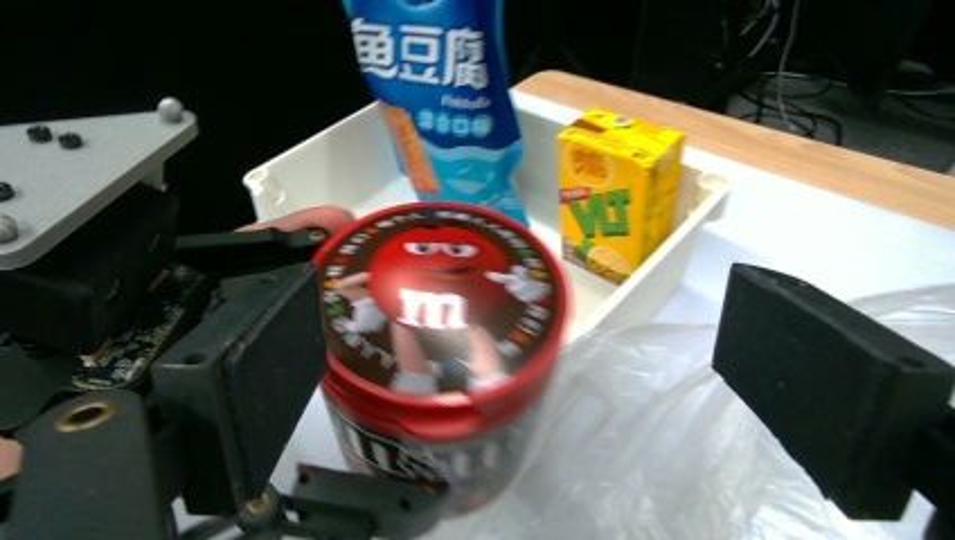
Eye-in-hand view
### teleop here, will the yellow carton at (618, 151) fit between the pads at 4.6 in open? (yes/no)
yes

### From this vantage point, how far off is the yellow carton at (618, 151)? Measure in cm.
27.4

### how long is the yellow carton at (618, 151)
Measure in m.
0.107

